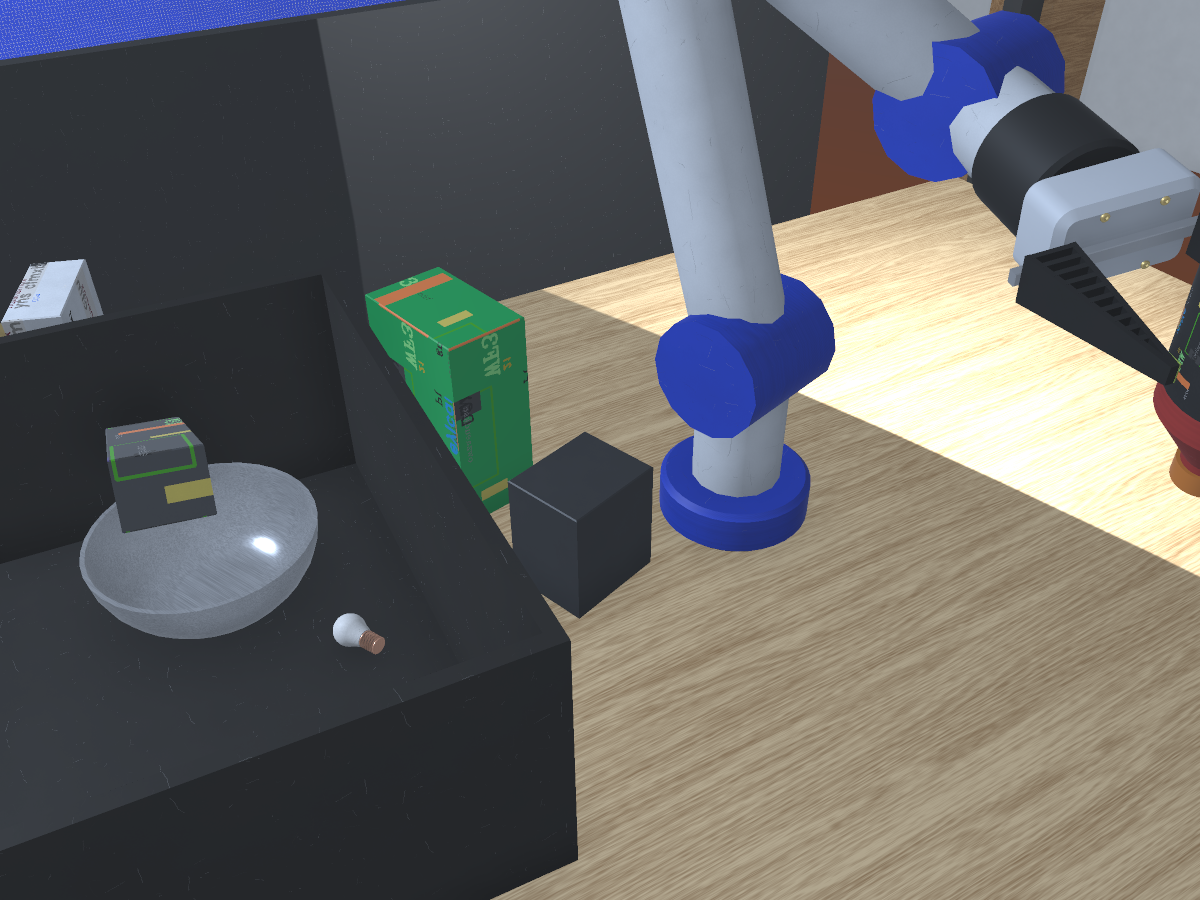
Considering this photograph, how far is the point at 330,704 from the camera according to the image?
25.67 inches

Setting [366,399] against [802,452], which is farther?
[802,452]

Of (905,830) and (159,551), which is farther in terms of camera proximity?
(159,551)

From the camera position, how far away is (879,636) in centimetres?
69.8

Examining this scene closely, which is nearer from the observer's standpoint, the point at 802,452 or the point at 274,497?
the point at 274,497

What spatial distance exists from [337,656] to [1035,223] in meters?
0.487

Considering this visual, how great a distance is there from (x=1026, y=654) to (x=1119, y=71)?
3.513 metres

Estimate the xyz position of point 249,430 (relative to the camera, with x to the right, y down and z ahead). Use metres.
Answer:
(-0.259, -0.014, 0.787)

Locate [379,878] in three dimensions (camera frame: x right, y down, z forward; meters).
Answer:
(-0.103, 0.201, 0.500)

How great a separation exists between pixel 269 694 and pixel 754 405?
35.2 centimetres

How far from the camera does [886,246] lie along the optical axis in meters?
1.152

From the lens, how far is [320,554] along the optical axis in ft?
2.495

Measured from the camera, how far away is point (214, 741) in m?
0.630

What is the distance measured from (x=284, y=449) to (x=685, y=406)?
312 mm

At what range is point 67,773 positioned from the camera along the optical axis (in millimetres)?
613

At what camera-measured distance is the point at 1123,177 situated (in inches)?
21.87

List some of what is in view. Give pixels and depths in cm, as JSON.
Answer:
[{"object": "box", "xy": [158, 474], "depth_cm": 55.9}]

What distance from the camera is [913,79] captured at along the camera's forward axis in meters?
0.643
